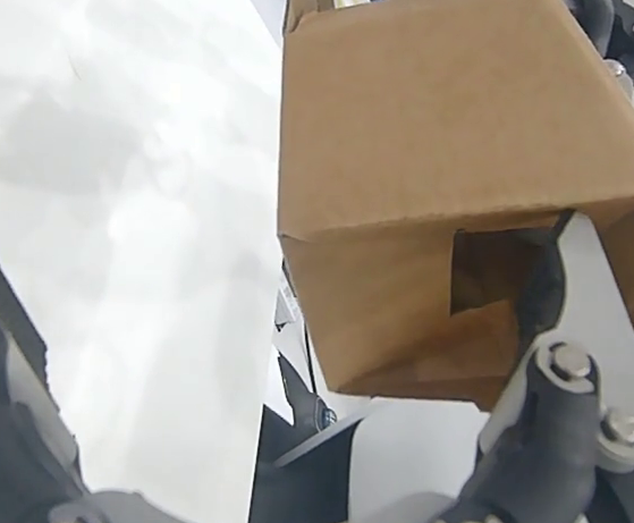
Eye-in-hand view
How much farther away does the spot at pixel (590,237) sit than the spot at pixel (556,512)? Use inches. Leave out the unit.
1.7
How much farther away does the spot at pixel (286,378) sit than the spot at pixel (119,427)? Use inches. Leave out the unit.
25.9
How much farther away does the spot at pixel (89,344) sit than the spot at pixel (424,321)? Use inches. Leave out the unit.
7.2
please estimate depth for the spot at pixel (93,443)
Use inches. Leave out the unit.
12.8
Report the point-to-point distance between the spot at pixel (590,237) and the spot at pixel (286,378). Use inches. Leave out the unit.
36.3
